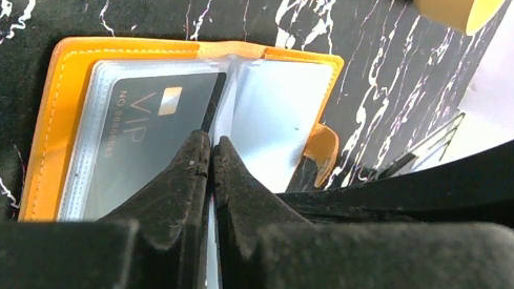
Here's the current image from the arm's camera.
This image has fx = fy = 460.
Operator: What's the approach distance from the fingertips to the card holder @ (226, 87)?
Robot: approx. 3.5 cm
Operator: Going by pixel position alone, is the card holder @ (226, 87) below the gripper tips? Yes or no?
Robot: no
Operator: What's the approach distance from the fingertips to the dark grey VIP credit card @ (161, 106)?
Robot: approx. 1.6 cm
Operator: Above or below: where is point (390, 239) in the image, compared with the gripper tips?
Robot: below
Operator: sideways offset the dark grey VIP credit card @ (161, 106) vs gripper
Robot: left by 1.7 cm
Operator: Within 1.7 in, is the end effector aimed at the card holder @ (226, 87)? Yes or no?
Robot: yes
